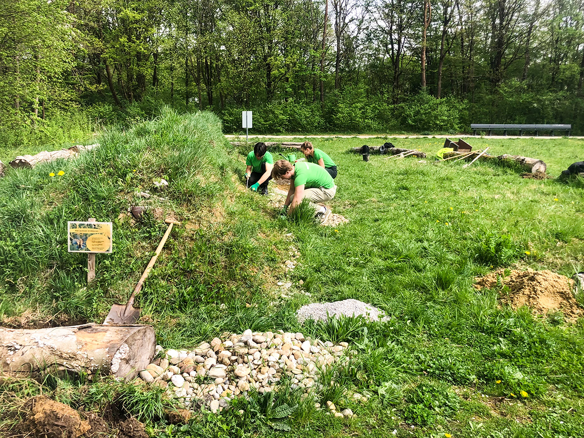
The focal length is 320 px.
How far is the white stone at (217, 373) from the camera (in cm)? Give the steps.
Edge pixels: (207, 372), (226, 372)
Actual size ≈ 14.7 cm
Size in the image = 226 - 207 = 19 px
Depth = focal length * actual size / size in the image = 320 * 14.7 / 19 = 247.6 cm
